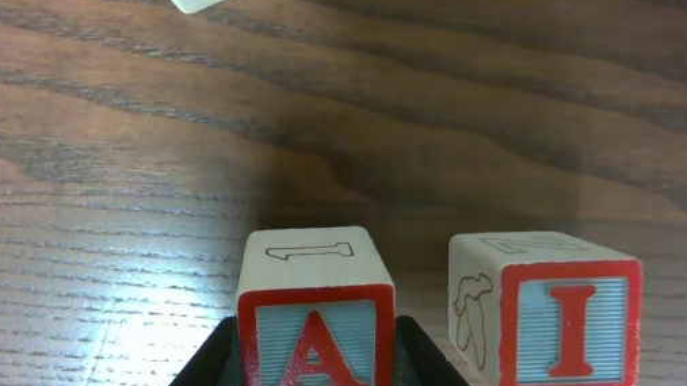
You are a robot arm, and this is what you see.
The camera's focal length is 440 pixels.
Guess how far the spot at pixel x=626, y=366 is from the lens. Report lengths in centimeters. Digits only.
9.5
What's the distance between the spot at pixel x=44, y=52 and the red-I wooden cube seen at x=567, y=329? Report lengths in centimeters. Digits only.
13.7
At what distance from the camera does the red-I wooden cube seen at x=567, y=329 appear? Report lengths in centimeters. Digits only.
9.3
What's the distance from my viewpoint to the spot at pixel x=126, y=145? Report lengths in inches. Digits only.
4.3
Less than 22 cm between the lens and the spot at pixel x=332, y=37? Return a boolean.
true
